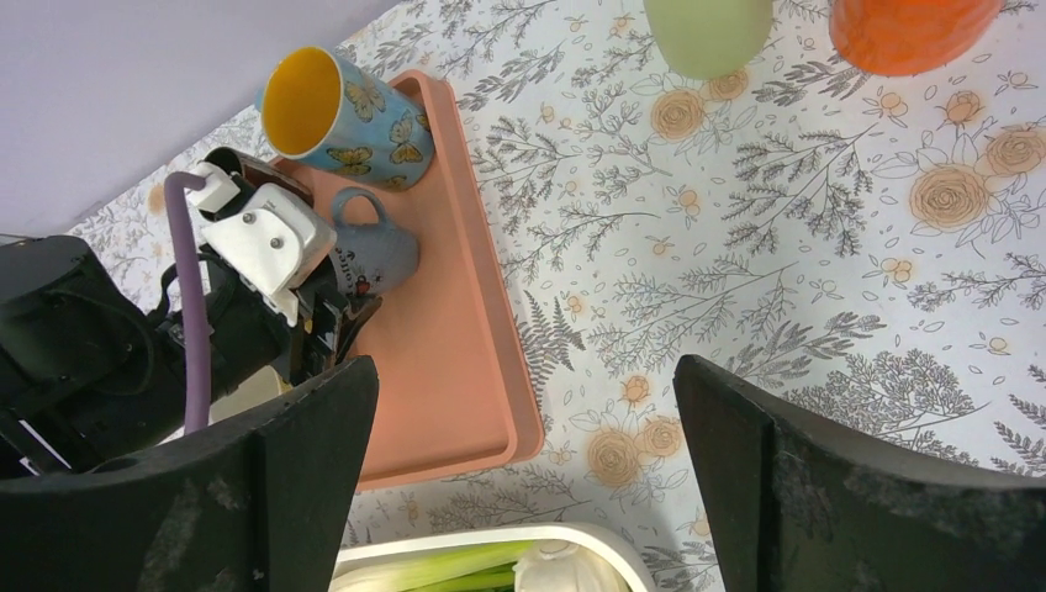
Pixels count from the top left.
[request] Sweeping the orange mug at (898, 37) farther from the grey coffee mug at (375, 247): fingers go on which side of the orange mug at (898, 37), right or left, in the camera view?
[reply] Left
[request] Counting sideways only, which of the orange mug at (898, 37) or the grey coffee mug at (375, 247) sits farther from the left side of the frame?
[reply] The orange mug
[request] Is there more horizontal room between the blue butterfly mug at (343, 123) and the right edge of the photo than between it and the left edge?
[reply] Yes
